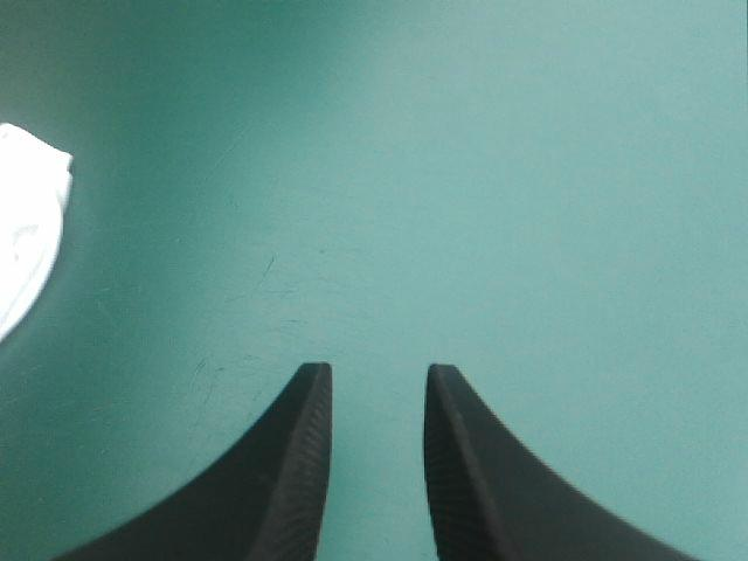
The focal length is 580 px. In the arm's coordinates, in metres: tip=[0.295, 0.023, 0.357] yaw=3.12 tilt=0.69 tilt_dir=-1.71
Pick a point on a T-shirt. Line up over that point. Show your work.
T-shirt: at (23, 223)
Spot straight below the gripper: (327, 431)
Offset right in the picture ≈ -0.216 m
Offset up in the picture ≈ 0.133 m
Picture right, in the arm's axes = (cos(yaw), sin(yaw)) = (cos(3.12), sin(3.12)) = (-1.000, 0.022)
Picture up, in the arm's axes = (-sin(yaw), cos(yaw)) = (-0.022, -1.000)
Move = offset right × picture right + offset up × picture up = -0.216 × (-1.000, 0.022) + 0.133 × (-0.022, -1.000) = (0.213, -0.138) m
Target = tip + move = (0.295, 0.023) + (0.213, -0.138) = (0.508, -0.115) m
Distance to move = √(0.213² + (-0.138)²) = 0.254 m
Lined up before moving (within 0.02 m)? 0.254 ≥ 0.02, so no
